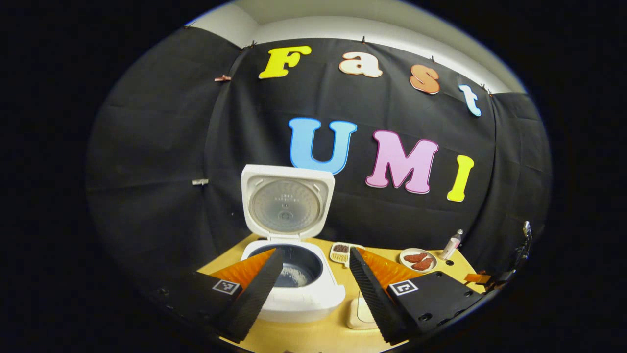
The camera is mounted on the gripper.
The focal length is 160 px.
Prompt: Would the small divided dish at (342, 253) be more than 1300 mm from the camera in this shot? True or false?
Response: False

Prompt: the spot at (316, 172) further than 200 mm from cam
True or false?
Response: True

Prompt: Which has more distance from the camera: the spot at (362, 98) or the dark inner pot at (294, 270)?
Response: The spot at (362, 98)

